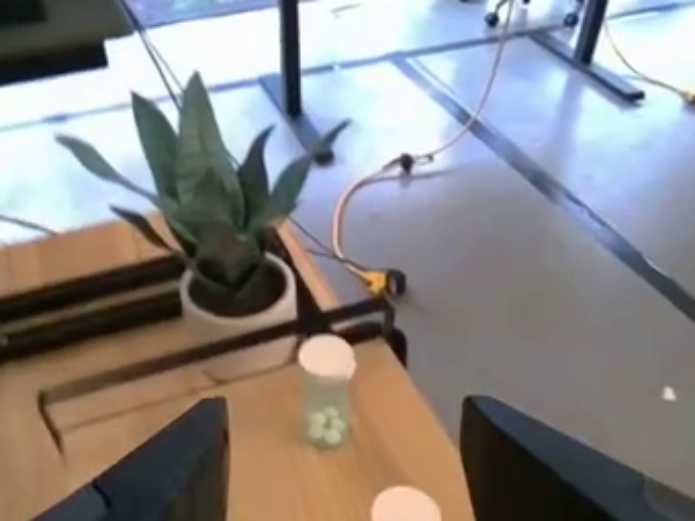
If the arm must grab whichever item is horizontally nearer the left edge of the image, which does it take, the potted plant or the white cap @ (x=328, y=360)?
The potted plant
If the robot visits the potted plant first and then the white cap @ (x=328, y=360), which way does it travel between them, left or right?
Right
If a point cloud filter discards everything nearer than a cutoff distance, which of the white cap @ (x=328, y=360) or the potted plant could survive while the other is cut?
The potted plant
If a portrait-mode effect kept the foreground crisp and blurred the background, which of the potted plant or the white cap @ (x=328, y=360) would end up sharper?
The white cap
